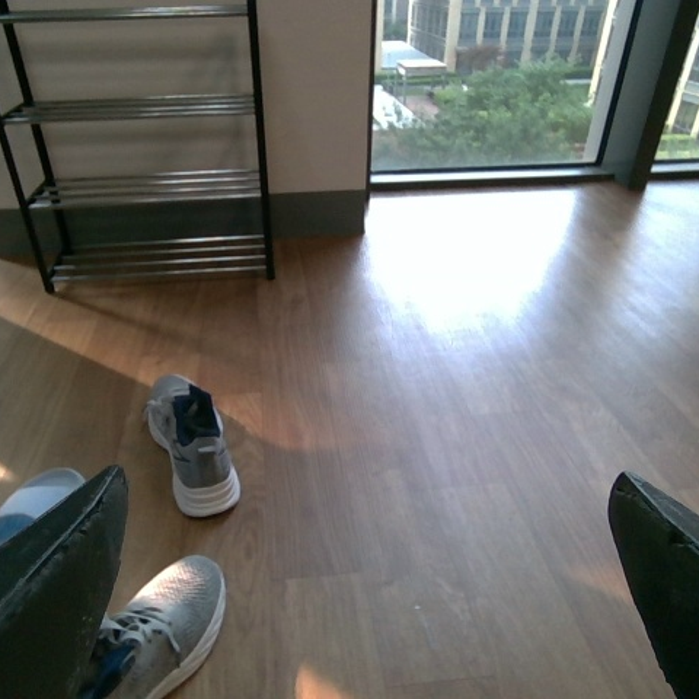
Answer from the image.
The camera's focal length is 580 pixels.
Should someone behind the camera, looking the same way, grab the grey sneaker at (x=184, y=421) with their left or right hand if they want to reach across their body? right
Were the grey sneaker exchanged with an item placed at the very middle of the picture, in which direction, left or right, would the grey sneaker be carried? right
